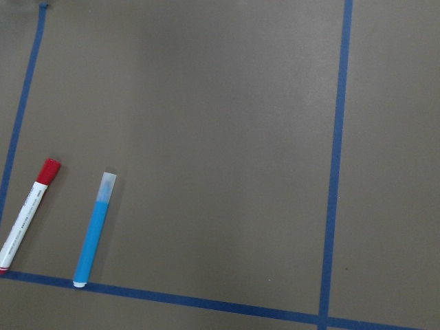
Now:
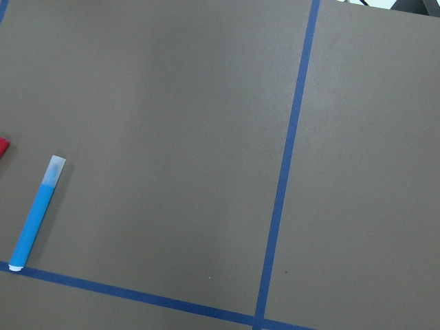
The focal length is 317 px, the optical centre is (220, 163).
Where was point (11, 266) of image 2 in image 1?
[75, 282]
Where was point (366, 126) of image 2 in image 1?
[415, 115]
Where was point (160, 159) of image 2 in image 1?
[208, 166]
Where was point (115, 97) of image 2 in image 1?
[158, 109]
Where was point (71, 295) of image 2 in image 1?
[136, 306]
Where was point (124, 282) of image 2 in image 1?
[185, 290]
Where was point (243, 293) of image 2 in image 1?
[305, 294]
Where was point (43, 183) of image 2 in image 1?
[98, 200]
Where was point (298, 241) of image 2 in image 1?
[355, 238]
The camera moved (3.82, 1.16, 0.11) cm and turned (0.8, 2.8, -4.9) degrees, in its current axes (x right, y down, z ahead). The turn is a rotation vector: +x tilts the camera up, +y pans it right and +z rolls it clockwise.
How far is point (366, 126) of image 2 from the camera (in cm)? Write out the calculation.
In image 1: (415, 115)
Lens distortion: small
Without the rotation = (415, 115) rotated by (-0.8, -2.8, 4.9) degrees = (397, 136)
Shift in x = 397 − 366 = 31 px
Pixels from centre = 397 − 220 = 177 px
Depth = (focal length × move right − pixels from centre × move ahead) / shift = (317 × 3.82 − 177 × 0.11) / 31 = (1210.94 − 19.47) / 31 = 1191.47 / 31 = 38.4 cm
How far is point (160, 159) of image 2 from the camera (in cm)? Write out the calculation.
In image 1: (208, 166)
Lens distortion: small
Without the rotation = (208, 166) rotated by (-0.8, -2.8, 4.9) degrees = (192, 169)
Shift in x = 192 − 160 = 32 px
Pixels from centre = 192 − 220 = -28 px
Depth = (focal length × move right − pixels from centre × move ahead) / shift = (317 × 3.82 − (-28) × 0.11) / 32 = (1210.94 − (-3.08)) / 32 = 1214.02 / 32 = 37.9 cm
